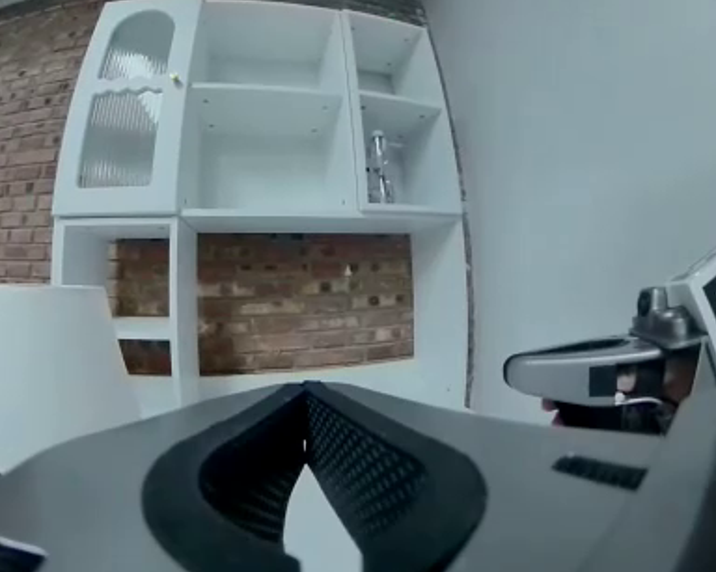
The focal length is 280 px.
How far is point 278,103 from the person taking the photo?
59.4 centimetres

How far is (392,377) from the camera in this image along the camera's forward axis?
92.7 centimetres

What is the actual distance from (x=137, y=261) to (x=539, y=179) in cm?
130.3

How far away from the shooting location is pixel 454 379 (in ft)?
2.62

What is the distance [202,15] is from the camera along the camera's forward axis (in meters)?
0.46

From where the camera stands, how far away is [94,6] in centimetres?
48.1

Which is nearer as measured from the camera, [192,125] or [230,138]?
[192,125]

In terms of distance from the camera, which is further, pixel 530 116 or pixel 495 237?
pixel 495 237

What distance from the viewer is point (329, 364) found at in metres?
0.93

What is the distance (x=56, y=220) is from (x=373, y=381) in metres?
0.96

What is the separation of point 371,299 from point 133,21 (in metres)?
1.11

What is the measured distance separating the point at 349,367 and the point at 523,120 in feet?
3.27

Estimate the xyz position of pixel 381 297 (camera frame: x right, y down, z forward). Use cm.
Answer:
(8.0, 3.9, 98.8)

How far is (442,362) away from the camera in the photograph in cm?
84.4

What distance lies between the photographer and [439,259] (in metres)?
0.83

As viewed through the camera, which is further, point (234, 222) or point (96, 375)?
point (234, 222)

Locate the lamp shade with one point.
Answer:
[38,367]

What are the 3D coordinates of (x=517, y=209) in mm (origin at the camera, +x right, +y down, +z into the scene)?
(562, -245, 930)
